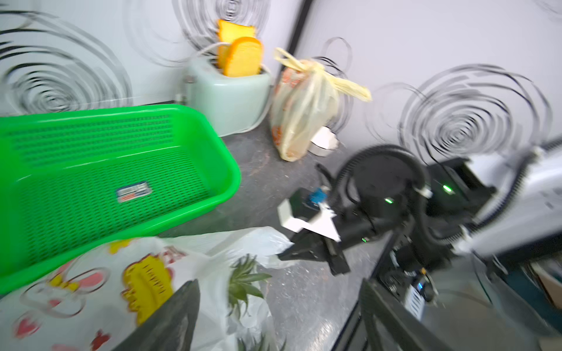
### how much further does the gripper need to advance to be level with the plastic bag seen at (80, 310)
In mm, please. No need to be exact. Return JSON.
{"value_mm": 50}

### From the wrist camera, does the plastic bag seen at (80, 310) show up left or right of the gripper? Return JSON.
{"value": "left"}

